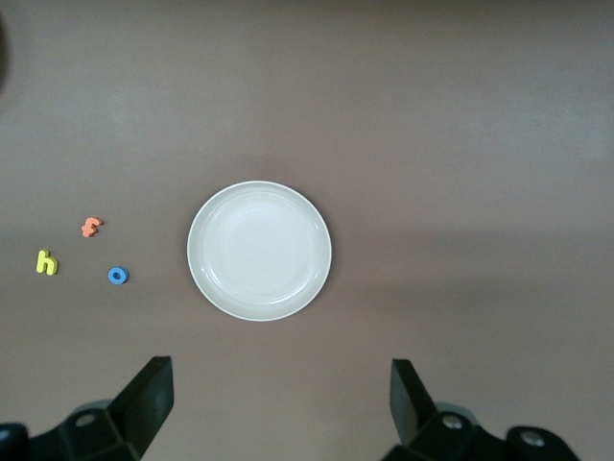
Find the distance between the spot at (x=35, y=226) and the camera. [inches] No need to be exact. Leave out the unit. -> 21
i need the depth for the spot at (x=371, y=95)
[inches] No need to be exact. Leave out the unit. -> 20
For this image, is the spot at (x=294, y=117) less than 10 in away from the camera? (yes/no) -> No.
